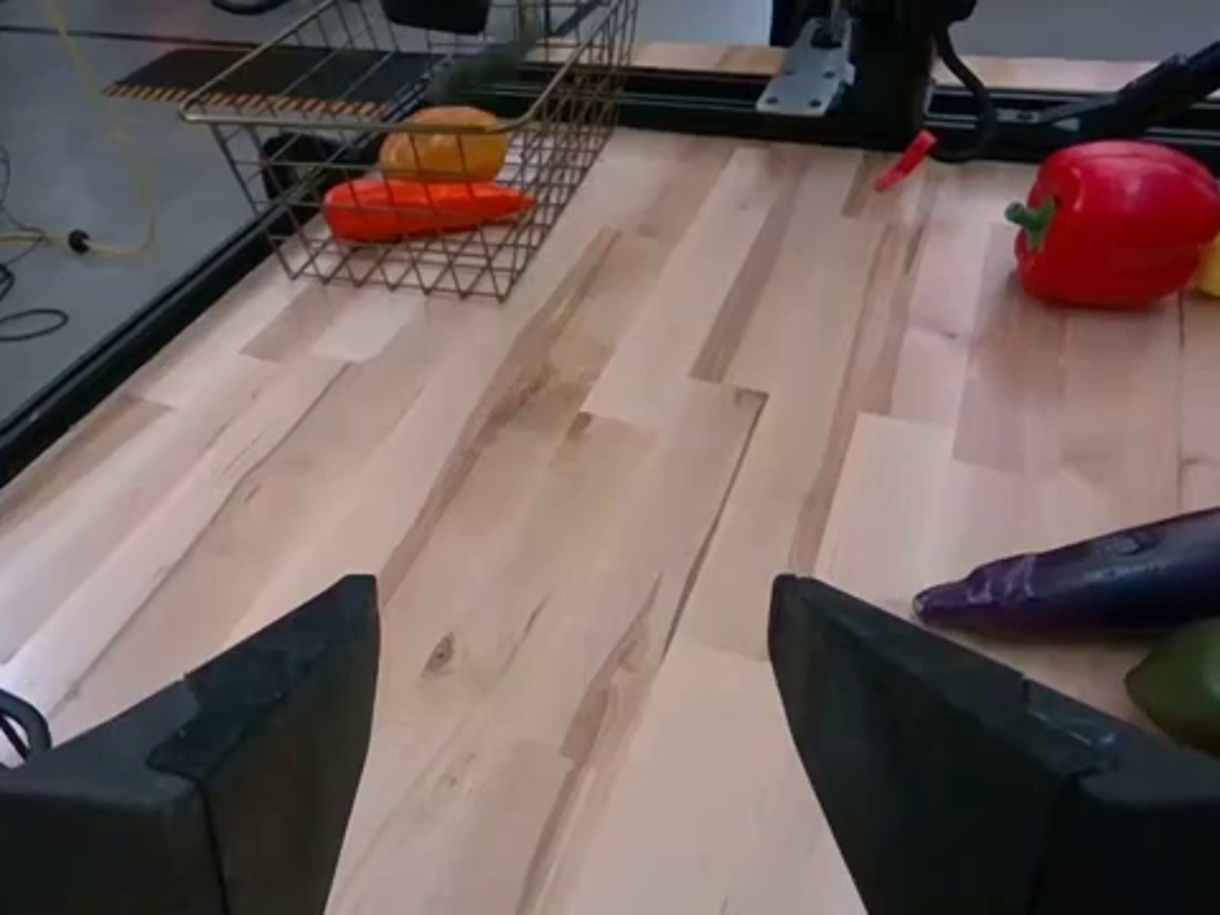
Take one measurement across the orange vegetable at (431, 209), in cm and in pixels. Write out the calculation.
True span ≈ 13.7 cm
Opposite edges: (324, 209), (527, 209)
Apparent span = 527 - 324 = 203 px
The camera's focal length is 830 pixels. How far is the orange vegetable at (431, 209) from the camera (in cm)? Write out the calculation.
Depth = focal length × true span / apparent span = 830 × 13.7 / 203 = 56.0 cm
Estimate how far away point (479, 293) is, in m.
0.51
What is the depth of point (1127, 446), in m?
0.37
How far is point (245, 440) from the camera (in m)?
0.45
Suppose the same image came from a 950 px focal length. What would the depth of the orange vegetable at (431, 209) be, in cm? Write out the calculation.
Depth = focal length × true span / apparent span = 950 × 13.7 / 203 = 64.1 cm
